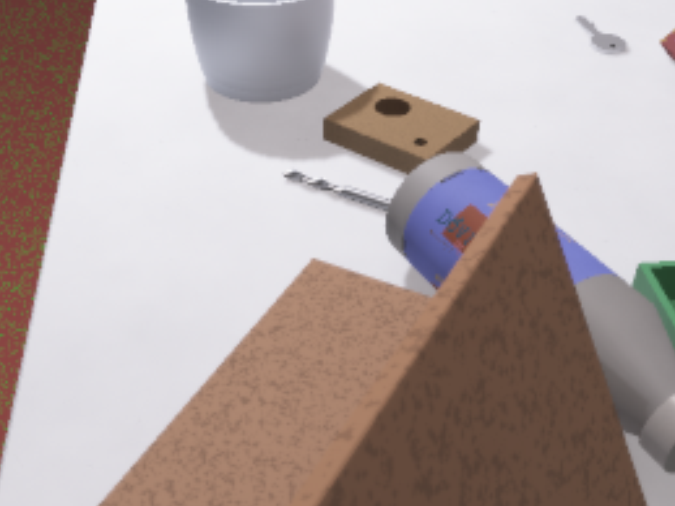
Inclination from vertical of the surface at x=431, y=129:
88 degrees
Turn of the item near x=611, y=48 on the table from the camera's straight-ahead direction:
18 degrees
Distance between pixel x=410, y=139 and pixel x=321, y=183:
56 millimeters
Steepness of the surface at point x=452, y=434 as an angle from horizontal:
63 degrees
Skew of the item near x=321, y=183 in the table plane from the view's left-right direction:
29 degrees
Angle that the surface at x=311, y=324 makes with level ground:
0 degrees
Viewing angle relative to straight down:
52 degrees
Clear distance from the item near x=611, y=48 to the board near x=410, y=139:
138 millimeters
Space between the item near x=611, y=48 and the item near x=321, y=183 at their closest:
220 millimeters
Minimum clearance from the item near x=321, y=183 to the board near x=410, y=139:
30 millimeters
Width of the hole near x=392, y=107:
21 millimeters
